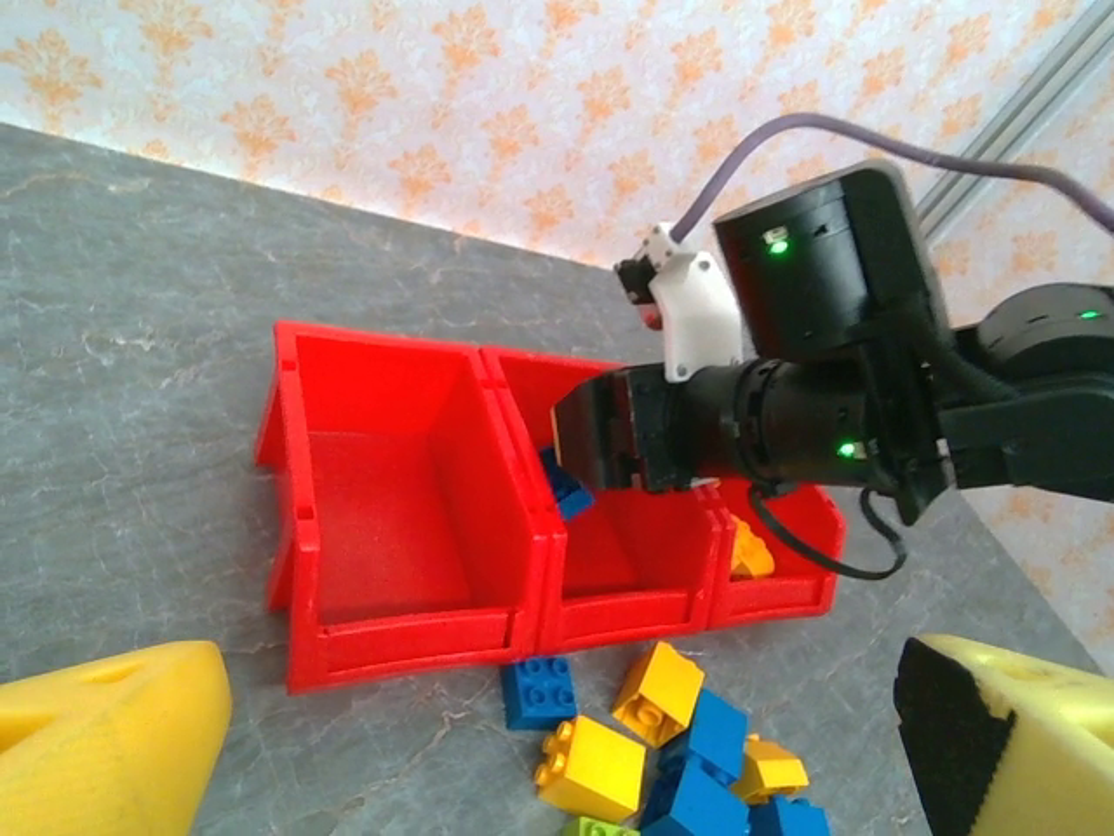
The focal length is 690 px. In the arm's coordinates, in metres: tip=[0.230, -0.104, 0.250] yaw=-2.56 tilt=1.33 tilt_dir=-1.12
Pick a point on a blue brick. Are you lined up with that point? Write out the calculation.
Blue brick: at (543, 692)
Going straight down, the gripper lands: below the picture
Offset right in the picture ~ 0.102 m
Offset up in the picture ~ 0.119 m
Picture right, in the arm's axes = (cos(yaw), sin(yaw)) = (cos(-2.56), sin(-2.56)) = (-0.836, -0.549)
Picture up, in the arm's axes = (-sin(yaw), cos(yaw)) = (0.549, -0.836)
Move = offset right * picture right + offset up * picture up = 0.102 * (-0.836, -0.549) + 0.119 * (0.549, -0.836) = (-0.020, -0.155) m
Target = tip + move = (0.230, -0.104) + (-0.020, -0.155) = (0.210, -0.259) m
Length of the move = sqrt((-0.020)**2 + (-0.155)**2) = 0.156 m
Lined up (within 0.02 m)? 0.156 >= 0.02, so no
